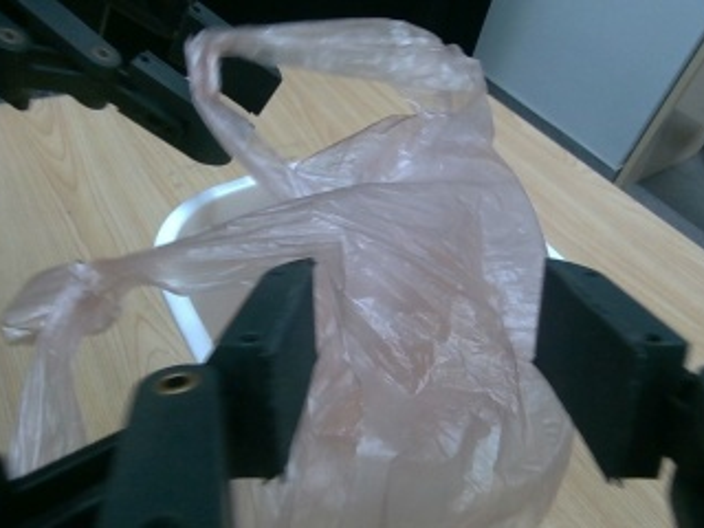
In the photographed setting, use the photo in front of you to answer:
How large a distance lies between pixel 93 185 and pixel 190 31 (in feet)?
0.85

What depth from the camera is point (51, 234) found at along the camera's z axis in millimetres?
354

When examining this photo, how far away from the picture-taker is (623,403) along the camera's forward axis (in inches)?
2.74

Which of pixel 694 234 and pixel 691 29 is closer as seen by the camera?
pixel 691 29

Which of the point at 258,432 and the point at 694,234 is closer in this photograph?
the point at 258,432

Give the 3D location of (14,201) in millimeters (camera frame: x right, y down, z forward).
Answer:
(-250, -47, 372)

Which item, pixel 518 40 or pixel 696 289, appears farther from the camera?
pixel 518 40

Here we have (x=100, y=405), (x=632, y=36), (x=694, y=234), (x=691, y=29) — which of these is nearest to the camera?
(x=100, y=405)

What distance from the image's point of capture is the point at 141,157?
42.4cm

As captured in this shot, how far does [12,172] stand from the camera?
391mm

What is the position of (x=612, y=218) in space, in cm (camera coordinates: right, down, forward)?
(26.2, -4.5, 45.9)

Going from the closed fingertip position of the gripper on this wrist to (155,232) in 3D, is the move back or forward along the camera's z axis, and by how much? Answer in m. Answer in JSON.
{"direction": "forward", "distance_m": 0.256}

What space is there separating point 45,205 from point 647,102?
5.247 ft

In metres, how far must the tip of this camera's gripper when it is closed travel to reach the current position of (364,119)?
0.44

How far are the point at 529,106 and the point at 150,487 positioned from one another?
1.94m

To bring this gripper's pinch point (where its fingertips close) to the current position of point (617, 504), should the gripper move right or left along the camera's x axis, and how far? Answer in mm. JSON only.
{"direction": "right", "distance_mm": 139}

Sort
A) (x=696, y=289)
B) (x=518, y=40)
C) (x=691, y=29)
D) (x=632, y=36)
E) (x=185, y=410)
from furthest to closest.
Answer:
(x=518, y=40)
(x=632, y=36)
(x=691, y=29)
(x=696, y=289)
(x=185, y=410)

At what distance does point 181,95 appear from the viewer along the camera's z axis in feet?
0.51

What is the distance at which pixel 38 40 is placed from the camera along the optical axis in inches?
5.74

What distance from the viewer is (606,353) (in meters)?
0.07

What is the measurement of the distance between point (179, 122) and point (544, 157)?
454 millimetres

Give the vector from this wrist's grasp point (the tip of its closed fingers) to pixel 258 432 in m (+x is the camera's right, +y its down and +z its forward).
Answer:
(-0.031, 0.016, -0.040)

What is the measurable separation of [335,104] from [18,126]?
292 millimetres

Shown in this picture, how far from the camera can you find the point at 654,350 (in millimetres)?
66

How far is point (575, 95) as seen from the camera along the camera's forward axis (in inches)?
62.36

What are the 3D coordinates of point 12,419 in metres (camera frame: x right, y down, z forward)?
(-0.180, 0.082, 0.266)

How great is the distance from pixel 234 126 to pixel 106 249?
232 millimetres
